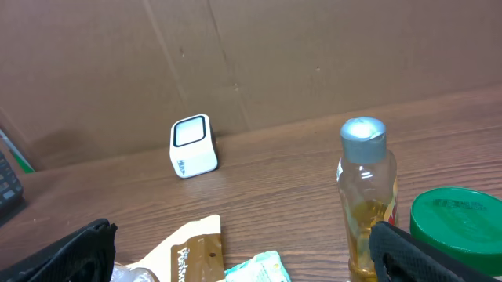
What is the forward (approach-axis) distance from the jaw tips to the green-lidded jar, in centimetres?
7.3

How far is the silver cap beyond where the jaws currently end, along the gripper axis, in centimetres?
9.2

Which ways, and how much each, should the gripper shift so its fingertips land on the teal packet, in centimetres?
right: 1.3, then down: 15.8, then forward: 10.9

How far laterally do the gripper fingers have to travel to be aligned with the silver cap, in centimetres?
right: 8.0

does the brown snack bag @ (185, 258) fall within 36cm of gripper tips
(yes/no)
yes

State whether the green-lidded jar appears left or right of the gripper.
right

